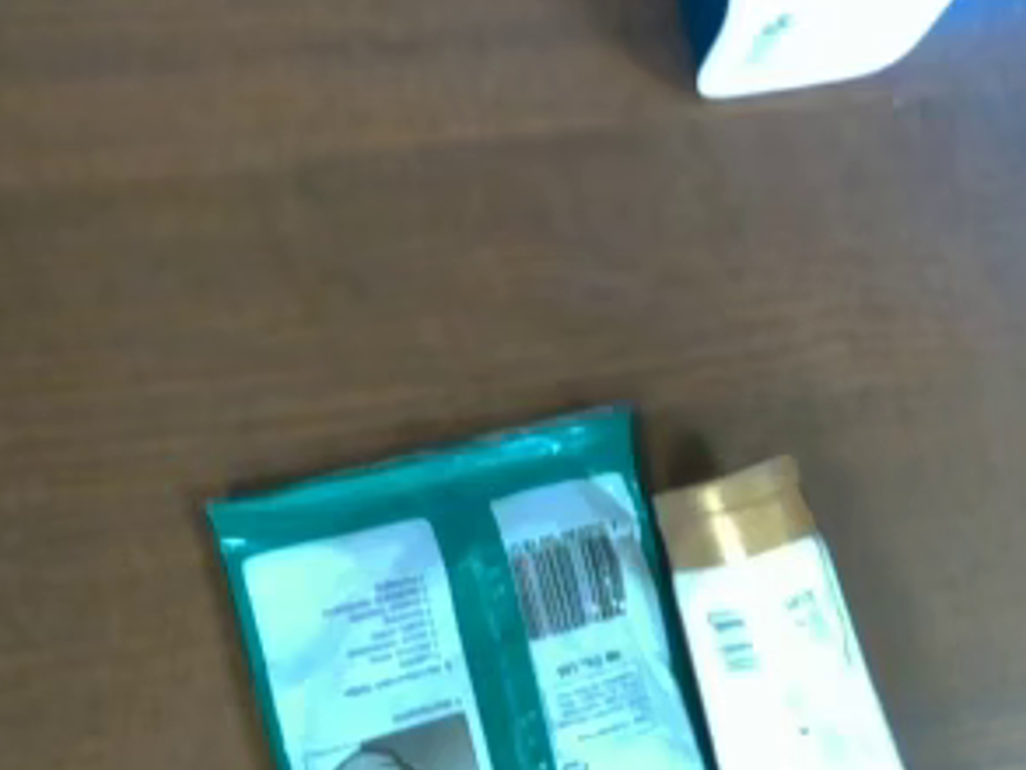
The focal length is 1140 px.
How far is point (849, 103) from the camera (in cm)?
43.7
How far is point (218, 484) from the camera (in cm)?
36.7
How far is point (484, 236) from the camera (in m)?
0.398
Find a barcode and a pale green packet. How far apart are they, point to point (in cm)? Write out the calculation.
Barcode: pixel (565, 568), depth ~ 37.3 cm
Pale green packet: pixel (449, 600), depth ~ 36.2 cm
Difference across the image ~ 3.8 cm
Depth difference = 37.3 - 36.2 = 1.1 cm
Straight-line distance = sqrt(difference across the image**2 + depth difference**2) = sqrt(3.8**2 + 1.1**2) = 4.0 cm
